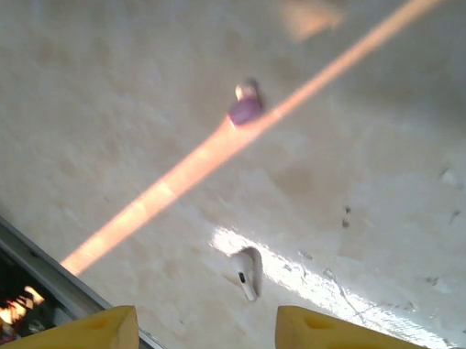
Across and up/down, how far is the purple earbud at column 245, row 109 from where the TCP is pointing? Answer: Right: 0.025 meters and up: 0.020 meters
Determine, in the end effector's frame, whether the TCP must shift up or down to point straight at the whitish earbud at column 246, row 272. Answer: Down
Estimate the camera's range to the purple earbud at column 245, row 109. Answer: 0.219 meters
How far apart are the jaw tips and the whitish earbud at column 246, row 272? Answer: 0.152 meters
